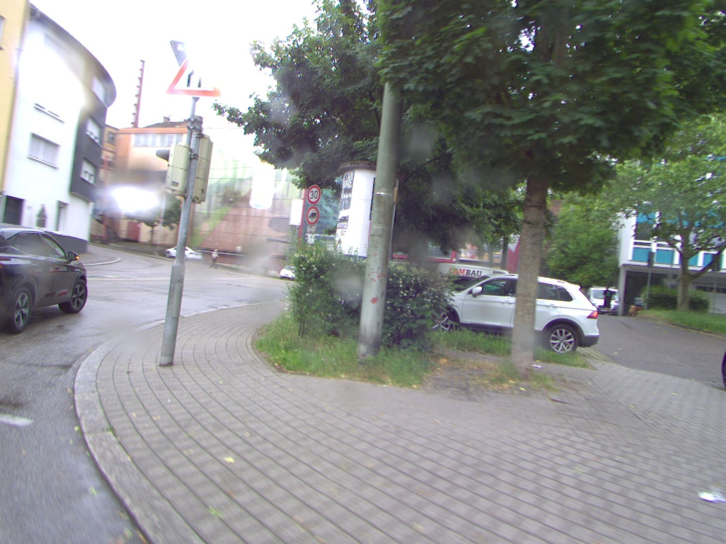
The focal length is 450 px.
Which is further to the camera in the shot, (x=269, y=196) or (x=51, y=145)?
(x=269, y=196)

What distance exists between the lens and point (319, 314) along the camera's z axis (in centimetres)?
726

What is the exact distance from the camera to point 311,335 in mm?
7246

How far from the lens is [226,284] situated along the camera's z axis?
23503mm

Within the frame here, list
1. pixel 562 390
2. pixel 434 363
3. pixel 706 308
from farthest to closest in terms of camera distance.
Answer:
pixel 706 308 > pixel 434 363 > pixel 562 390

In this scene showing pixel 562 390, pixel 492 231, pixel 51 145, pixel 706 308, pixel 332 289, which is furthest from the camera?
pixel 51 145

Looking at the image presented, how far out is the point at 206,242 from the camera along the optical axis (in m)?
60.7

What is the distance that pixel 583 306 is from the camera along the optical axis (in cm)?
972

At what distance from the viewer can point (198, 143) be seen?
19.3ft

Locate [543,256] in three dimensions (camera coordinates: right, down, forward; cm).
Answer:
(249, -21, 615)

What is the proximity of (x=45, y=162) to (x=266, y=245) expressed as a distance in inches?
1214

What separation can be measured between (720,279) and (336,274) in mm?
41092

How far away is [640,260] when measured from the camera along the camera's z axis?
1362 inches

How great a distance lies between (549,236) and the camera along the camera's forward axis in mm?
6294

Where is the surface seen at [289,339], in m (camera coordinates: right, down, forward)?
(-1.23, 1.09, 7.51)

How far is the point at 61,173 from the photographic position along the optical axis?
28478 mm

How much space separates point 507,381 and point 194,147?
5026mm

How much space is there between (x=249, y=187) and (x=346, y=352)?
55828 mm

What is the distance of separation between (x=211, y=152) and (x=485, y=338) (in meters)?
6.26

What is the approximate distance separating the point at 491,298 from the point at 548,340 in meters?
1.51

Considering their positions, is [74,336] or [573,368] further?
[573,368]

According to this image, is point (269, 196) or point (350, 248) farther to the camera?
point (269, 196)

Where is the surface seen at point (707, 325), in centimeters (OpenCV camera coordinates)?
(1407, 212, 1803)
